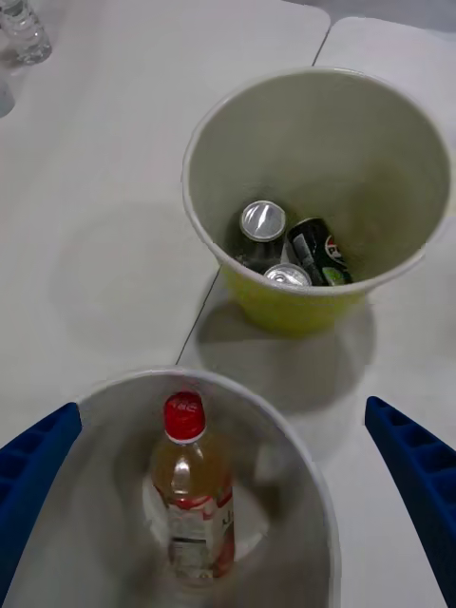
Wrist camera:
The image puts point (365,493) at a depth of 414 mm.
The range from the camera to the gray bin at pixel (303,475) is 246 mm.
Of the all-dark silver-topped can at pixel (260,223) and point (105,512), the more remote from the camera is the all-dark silver-topped can at pixel (260,223).
In this photo, of point (155,563) and the green bin at pixel (286,310), the one closer to the camera is the green bin at pixel (286,310).
Of the plastic bottle at pixel (195,494) and point (103,504), the more distant from the viewpoint is point (103,504).
From where the picture was taken, point (187,335) is about 491 mm away.
Point (162,12) lies at roughly 717 mm from the camera.
